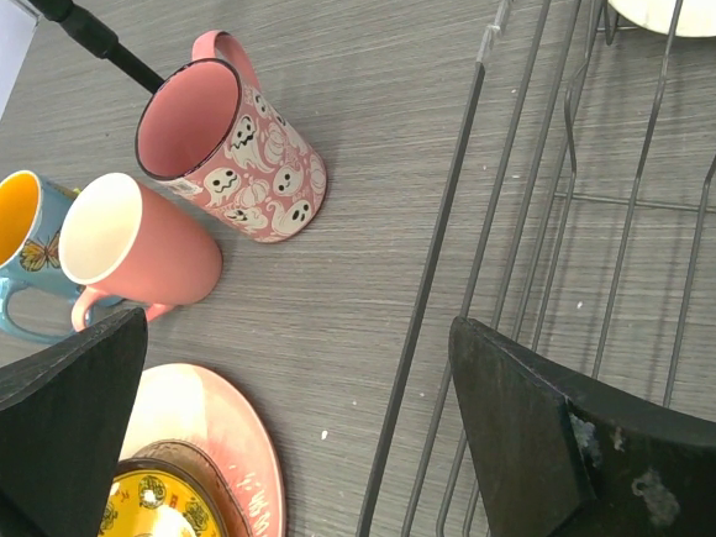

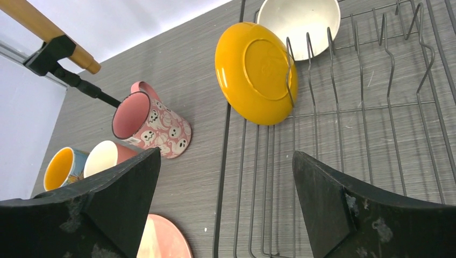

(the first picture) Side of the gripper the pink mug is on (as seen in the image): left
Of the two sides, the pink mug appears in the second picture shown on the left.
